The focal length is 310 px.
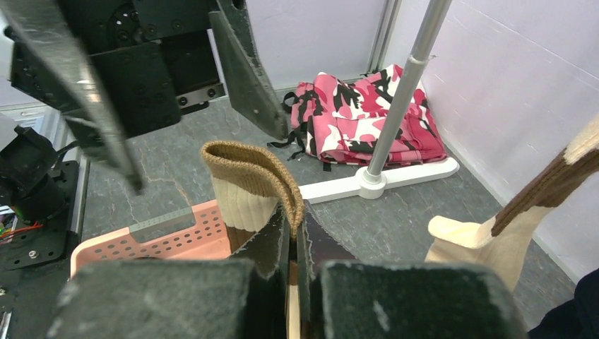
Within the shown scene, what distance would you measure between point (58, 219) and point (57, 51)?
17.50 inches

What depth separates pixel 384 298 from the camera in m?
0.03

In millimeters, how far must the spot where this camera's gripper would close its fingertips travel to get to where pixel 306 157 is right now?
457

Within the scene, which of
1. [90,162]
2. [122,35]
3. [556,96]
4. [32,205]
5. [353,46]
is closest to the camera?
[122,35]

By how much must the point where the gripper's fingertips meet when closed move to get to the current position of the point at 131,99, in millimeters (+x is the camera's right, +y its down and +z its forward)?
(-95, -58, 27)

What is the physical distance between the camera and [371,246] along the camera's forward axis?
0.49 meters

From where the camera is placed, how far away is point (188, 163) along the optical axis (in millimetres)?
575

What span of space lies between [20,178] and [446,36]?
773 millimetres

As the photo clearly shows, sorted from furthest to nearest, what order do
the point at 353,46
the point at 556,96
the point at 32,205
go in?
the point at 353,46
the point at 556,96
the point at 32,205

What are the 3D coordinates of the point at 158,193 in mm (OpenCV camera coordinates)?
(-241, 40, 525)

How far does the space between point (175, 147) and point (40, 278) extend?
289 millimetres

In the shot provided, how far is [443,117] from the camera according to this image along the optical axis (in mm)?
691

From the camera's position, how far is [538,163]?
0.52 metres

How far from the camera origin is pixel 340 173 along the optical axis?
0.58 meters

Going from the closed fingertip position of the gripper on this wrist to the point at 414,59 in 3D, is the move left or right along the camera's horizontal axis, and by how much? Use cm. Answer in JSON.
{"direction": "right", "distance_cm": 14.4}

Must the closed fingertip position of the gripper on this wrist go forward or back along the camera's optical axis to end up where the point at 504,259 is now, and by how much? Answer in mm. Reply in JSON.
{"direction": "forward", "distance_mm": 62}

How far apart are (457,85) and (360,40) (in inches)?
11.83

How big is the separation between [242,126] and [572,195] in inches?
23.32

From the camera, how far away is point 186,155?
589 mm

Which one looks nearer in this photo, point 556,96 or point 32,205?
point 32,205

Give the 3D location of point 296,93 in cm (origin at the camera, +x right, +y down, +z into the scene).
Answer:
(-0.4, -18.0, 71.4)

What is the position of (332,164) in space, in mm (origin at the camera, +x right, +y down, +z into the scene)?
(67, -12, 597)

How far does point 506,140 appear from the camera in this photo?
22.09 inches

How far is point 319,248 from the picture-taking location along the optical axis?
86 millimetres

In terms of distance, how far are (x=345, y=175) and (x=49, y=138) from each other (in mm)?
576

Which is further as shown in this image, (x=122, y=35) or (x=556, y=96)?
(x=556, y=96)
